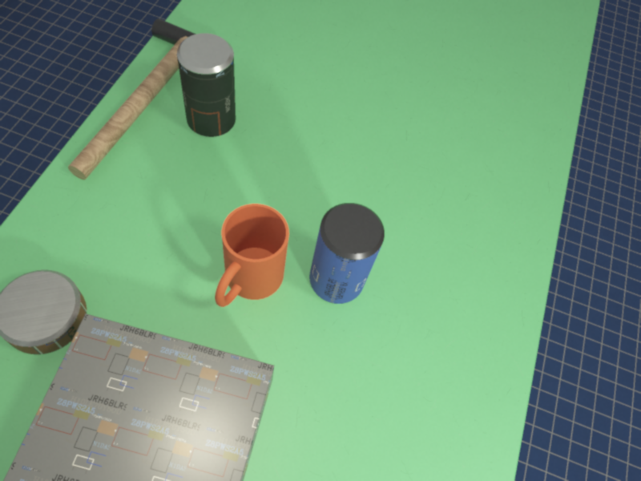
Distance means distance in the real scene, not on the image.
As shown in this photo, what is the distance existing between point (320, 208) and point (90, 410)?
0.350 meters

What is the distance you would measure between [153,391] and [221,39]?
1.339 ft

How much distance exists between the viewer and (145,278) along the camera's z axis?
635 millimetres

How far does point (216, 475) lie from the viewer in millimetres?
491

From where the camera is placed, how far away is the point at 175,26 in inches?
31.39

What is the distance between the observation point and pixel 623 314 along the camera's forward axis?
4.853ft

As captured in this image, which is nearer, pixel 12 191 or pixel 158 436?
pixel 158 436

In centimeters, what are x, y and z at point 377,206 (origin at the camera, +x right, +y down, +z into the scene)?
(7.4, -4.4, 71.9)

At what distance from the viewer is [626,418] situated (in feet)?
4.404

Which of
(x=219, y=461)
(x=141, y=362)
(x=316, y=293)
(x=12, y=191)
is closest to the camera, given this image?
(x=219, y=461)

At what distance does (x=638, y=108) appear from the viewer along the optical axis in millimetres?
1868

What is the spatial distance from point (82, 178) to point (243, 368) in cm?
33.0

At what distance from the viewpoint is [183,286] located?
636 mm

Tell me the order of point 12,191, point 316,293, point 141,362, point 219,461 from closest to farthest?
point 219,461, point 141,362, point 316,293, point 12,191

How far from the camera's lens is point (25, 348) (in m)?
0.558

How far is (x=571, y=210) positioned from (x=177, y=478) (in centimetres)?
146.1

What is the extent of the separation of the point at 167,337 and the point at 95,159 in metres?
0.269

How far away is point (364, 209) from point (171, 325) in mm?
247

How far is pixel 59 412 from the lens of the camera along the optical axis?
1.646ft

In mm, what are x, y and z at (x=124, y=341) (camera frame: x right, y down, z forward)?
(-190, 98, 539)

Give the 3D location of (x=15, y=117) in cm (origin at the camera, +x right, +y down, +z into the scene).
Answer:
(-86.0, -34.7, 156.6)

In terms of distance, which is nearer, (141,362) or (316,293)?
(141,362)
